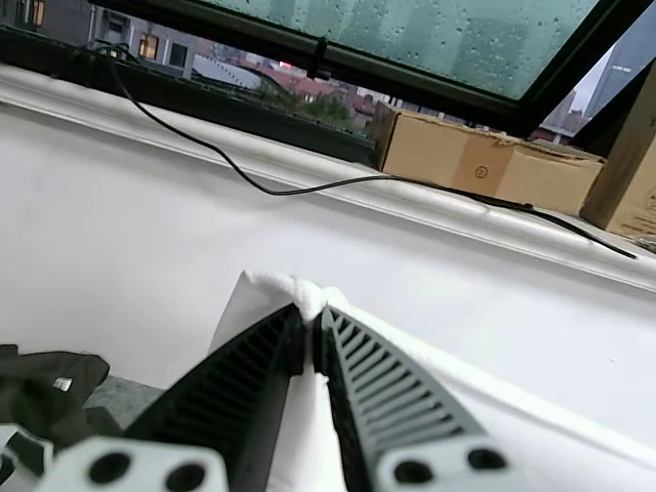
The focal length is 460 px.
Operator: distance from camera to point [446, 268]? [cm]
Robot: 42
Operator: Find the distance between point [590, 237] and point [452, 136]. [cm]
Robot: 15
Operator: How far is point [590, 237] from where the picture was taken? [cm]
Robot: 41
